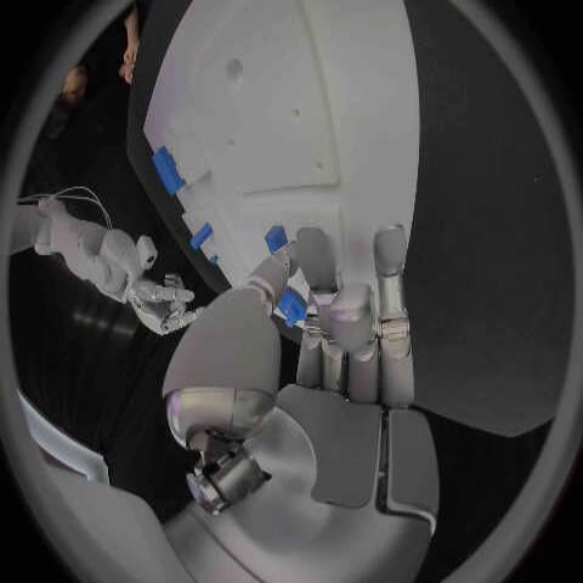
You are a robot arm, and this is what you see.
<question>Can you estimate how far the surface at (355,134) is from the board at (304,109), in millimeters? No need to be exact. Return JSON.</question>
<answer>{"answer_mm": 35}</answer>
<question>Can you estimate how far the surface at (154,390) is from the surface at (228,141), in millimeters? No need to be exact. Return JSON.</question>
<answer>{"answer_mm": 1322}</answer>
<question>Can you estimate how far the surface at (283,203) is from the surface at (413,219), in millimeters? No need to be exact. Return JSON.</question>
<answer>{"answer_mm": 108}</answer>
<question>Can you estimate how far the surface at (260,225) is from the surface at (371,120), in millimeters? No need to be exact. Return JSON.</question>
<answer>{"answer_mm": 138}</answer>
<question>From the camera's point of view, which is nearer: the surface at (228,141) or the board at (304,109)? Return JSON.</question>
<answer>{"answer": "board at (304,109)"}</answer>
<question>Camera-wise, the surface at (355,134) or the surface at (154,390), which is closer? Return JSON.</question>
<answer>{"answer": "surface at (355,134)"}</answer>
